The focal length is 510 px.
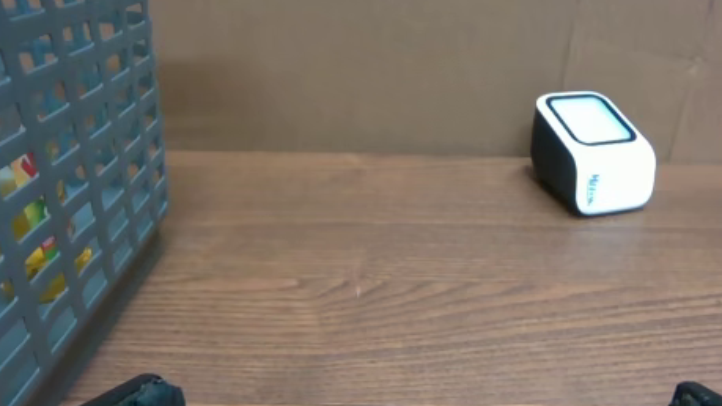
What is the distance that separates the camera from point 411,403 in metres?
0.296

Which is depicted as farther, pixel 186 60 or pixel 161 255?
pixel 186 60

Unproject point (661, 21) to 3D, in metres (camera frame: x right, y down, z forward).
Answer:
(0.325, -0.197, 0.524)

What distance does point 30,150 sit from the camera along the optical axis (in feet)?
0.830

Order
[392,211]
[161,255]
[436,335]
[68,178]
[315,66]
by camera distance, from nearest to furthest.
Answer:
[68,178] → [436,335] → [161,255] → [392,211] → [315,66]

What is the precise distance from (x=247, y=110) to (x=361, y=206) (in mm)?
220

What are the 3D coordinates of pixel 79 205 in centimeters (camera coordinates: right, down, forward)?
(-15.2, 0.2, 29.6)

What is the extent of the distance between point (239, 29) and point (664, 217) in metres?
0.495

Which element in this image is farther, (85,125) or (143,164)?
(143,164)

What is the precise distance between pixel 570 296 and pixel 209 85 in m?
0.475

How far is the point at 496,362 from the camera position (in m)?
0.320

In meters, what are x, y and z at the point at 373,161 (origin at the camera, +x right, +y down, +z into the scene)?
(0.017, -0.049, 0.613)

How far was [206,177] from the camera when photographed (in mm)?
586

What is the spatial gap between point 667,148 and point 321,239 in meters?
0.441

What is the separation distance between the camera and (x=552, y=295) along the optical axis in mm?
376

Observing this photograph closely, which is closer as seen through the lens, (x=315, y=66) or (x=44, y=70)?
(x=44, y=70)

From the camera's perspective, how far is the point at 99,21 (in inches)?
12.46

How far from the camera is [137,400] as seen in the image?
8.8cm

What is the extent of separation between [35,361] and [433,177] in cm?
40.1

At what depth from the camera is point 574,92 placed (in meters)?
0.572

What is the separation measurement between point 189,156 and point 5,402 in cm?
41.6

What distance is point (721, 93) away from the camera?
1.807ft

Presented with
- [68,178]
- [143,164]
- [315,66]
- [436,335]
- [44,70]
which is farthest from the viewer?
[315,66]
